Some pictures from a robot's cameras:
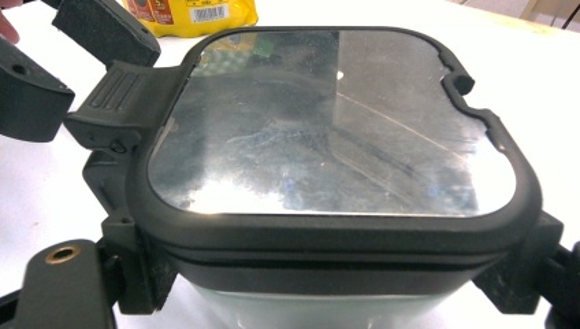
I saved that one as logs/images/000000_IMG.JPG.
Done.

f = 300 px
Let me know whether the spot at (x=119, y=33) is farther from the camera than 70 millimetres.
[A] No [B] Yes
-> [B]
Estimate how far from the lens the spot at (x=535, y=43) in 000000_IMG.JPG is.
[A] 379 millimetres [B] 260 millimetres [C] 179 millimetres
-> [B]
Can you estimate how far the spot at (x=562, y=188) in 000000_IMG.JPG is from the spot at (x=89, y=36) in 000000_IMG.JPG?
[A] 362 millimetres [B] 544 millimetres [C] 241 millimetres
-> [C]
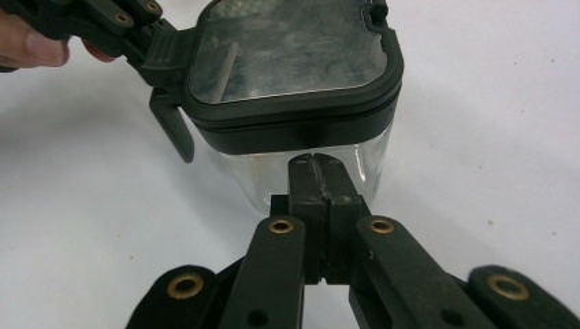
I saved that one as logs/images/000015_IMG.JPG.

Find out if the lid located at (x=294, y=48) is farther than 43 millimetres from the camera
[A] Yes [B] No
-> [A]
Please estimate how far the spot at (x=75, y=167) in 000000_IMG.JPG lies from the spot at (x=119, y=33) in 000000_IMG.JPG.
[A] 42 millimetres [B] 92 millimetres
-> [B]
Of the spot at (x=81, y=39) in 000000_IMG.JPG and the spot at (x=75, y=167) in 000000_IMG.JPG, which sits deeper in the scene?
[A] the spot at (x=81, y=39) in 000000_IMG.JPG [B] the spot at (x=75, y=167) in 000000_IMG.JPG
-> [B]
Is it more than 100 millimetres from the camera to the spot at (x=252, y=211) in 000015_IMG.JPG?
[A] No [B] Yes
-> [B]
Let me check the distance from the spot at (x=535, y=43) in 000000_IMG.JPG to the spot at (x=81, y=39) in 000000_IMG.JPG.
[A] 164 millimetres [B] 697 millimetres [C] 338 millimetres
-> [C]
